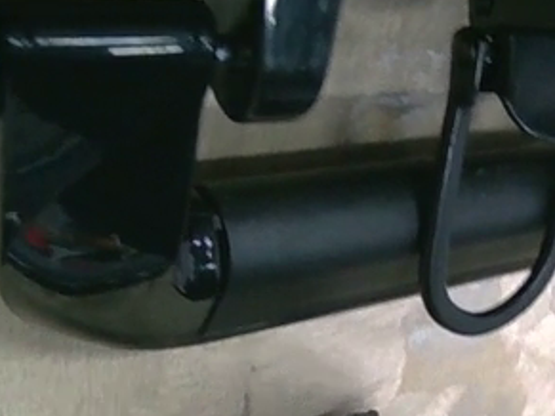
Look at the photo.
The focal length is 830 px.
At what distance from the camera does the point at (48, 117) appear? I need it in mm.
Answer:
roughly 73 mm
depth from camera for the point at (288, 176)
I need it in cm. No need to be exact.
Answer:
roughly 11 cm
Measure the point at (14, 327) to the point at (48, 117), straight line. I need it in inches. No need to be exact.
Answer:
roughly 2 in
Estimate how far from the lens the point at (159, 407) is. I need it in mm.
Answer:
roughly 132 mm
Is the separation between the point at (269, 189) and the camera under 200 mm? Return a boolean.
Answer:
true
